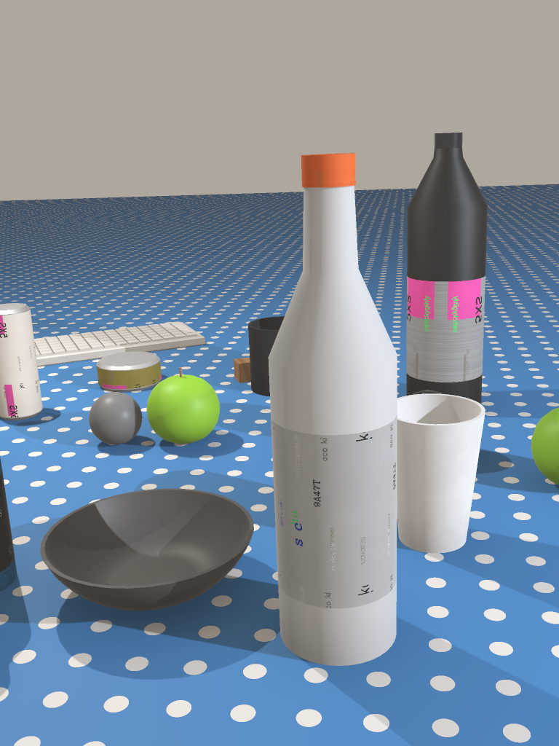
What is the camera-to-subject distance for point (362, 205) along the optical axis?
388.9cm

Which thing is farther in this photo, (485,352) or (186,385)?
(485,352)

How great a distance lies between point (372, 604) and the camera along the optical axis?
484mm

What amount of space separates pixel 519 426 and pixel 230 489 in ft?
1.11

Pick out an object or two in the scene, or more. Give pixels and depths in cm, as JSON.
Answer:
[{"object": "ball", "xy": [115, 418], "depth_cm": 84.0}]

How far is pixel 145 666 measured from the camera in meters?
0.50

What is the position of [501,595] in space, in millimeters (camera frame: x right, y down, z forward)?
(155, 155, 558)

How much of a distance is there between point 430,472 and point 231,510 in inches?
6.12

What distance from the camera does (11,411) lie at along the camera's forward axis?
0.96m

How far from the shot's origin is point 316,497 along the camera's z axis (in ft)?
1.51

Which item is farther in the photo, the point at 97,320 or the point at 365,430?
the point at 97,320

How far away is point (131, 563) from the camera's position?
0.61 metres

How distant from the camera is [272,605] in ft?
1.83

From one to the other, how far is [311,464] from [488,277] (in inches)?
56.30

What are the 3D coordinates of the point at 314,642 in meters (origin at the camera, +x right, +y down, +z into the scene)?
(0.022, 0.165, 0.490)

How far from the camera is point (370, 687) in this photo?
0.47 m

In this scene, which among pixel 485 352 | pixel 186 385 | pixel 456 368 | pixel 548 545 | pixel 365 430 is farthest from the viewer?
pixel 485 352

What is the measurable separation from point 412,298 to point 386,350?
1.537 feet
